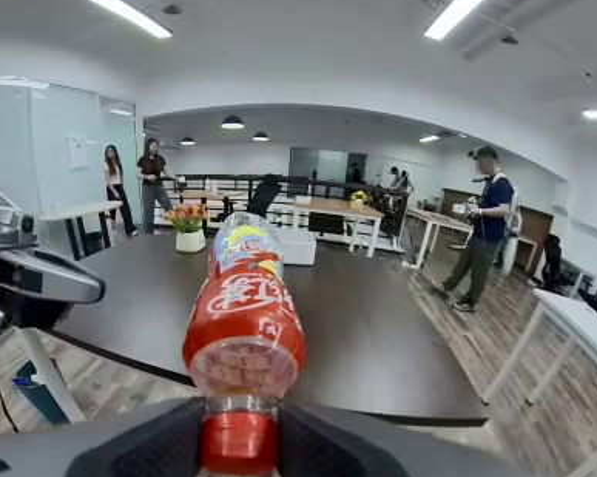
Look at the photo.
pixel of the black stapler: no black stapler in this image
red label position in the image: <242, 323>
